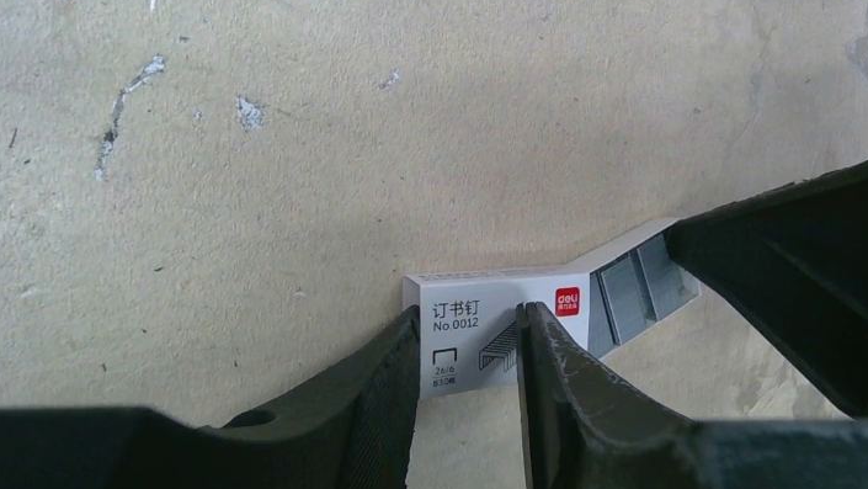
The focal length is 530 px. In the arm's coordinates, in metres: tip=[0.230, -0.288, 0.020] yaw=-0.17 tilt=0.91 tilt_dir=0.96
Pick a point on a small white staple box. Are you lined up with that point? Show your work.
Small white staple box: at (480, 295)
Going straight down, the gripper lands at: (477, 315)
Offset right in the picture ≈ -0.002 m
Offset up in the picture ≈ 0.007 m
Picture right, in the arm's axes = (cos(yaw), sin(yaw)) = (cos(-0.17), sin(-0.17)) = (0.986, -0.169)
Picture up, in the arm's axes = (-sin(yaw), cos(yaw)) = (0.169, 0.986)
Move = offset right * picture right + offset up * picture up = -0.002 * (0.986, -0.169) + 0.007 * (0.169, 0.986) = (-0.001, 0.007) m
Target = tip + move = (0.230, -0.288) + (-0.001, 0.007) = (0.229, -0.281) m
Length of the move = sqrt((-0.001)^2 + 0.007^2) = 0.007 m
Lined up (within 0.02 m)? 0.007 < 0.02, so yes
